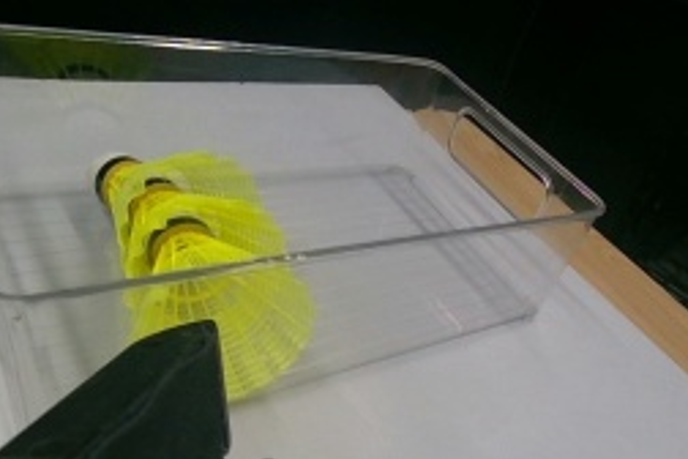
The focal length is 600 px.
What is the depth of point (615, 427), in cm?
29.8
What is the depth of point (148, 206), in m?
0.228
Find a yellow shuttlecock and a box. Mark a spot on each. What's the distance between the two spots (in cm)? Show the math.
Yellow shuttlecock: at (192, 222), depth ~ 22.5 cm
Box: at (435, 217), depth ~ 38.6 cm
Gap across the image ~ 9.6 cm
Depth gap = 38.6 - 22.5 = 16.1 cm
Distance = sqrt(gap across the image**2 + depth gap**2) = sqrt(9.6**2 + 16.1**2) = 18.7 cm
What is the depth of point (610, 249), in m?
0.470
